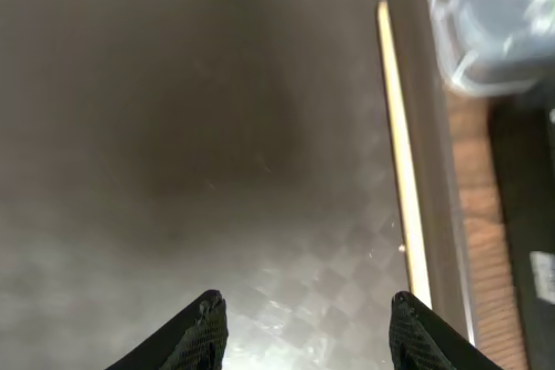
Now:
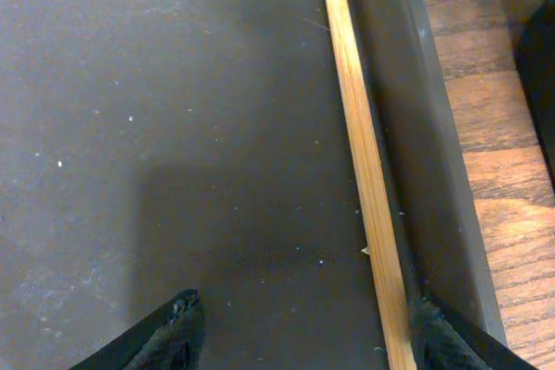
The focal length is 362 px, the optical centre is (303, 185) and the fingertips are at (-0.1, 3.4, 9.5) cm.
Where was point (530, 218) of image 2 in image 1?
[487, 230]
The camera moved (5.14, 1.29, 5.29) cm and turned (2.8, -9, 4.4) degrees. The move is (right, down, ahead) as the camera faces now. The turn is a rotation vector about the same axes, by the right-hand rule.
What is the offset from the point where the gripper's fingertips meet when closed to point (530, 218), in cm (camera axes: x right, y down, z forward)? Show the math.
Same point in image 1: (487, 230)
Lens distortion: small
With the camera's turn undone = (487, 230) rotated by (-2.8, 9, -4.4) degrees = (571, 235)
Parallax in x = 571 - 530 = 41 px
Pixels from centre = 571 - 303 = 268 px
Depth = (focal length * move right - pixels from centre * move ahead) / parallax = (362 * 5.14 - 268 * 5.29) / 41 = (1860.68 - 1417.72) / 41 = 442.96 / 41 = 10.8 cm
Right of the camera = (x - centre x) * depth / focal length = (530 - 303) * 10.8 / 362 = 6.8 cm
Down from the camera = (y - centre y) * depth / focal length = (218 - 185) * 10.8 / 362 = 1.0 cm
From the fingertips = (right, down, depth) - fingertips = (6.8, 1.0, 10.8) - (-0.1, 3.4, 9.5) = (6.9, -2.4, 1.3) cm
Between the fingers? no
